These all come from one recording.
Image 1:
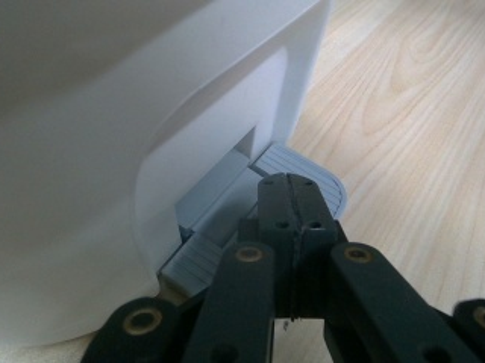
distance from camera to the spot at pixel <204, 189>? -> 112 millimeters
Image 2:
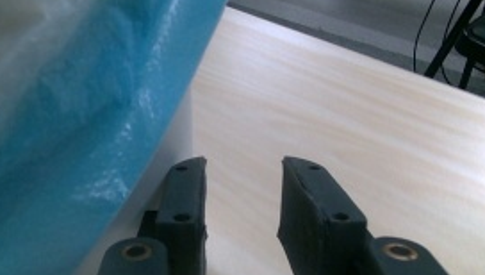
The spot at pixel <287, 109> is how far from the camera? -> 288 millimeters
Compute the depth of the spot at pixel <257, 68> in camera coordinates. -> 319 millimeters
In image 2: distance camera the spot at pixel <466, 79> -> 1227 millimeters
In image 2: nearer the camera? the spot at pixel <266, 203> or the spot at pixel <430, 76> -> The spot at pixel <266, 203>
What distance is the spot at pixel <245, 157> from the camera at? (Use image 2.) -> 254 millimeters
